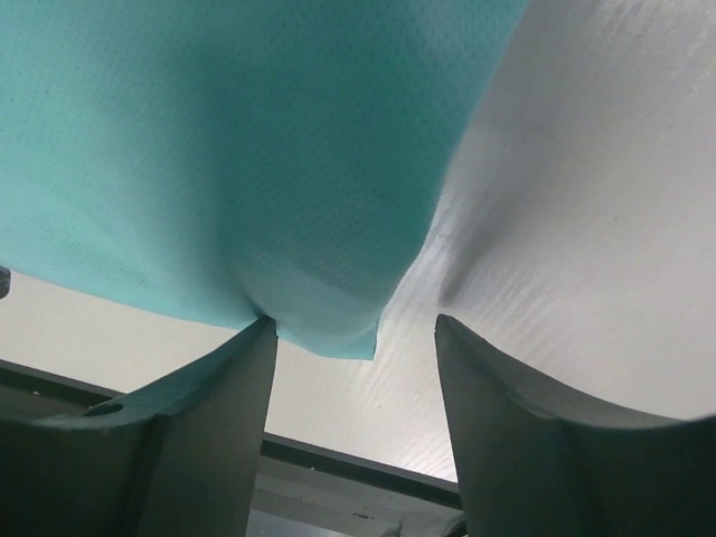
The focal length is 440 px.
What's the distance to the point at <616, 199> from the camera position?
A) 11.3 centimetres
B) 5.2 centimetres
A
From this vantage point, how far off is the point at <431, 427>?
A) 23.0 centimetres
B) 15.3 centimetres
A
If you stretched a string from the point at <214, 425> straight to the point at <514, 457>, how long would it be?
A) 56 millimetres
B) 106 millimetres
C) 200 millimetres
A
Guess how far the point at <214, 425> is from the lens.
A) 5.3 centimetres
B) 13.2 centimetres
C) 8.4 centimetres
C
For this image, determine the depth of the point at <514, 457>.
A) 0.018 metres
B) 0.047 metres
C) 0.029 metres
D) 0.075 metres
D
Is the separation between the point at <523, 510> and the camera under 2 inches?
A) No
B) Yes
A
